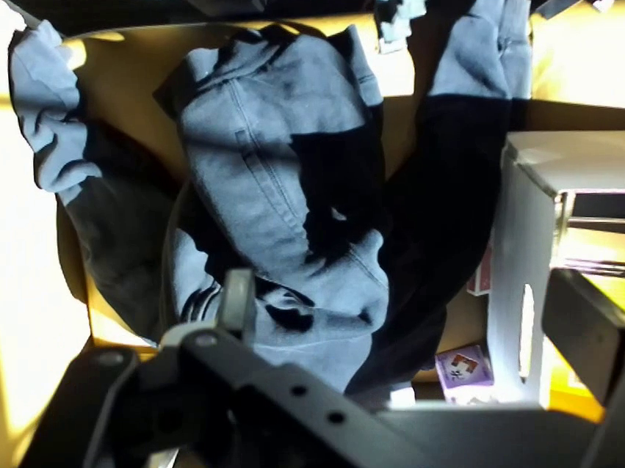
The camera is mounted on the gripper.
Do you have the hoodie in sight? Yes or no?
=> yes
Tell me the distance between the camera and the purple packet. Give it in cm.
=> about 71.6 cm
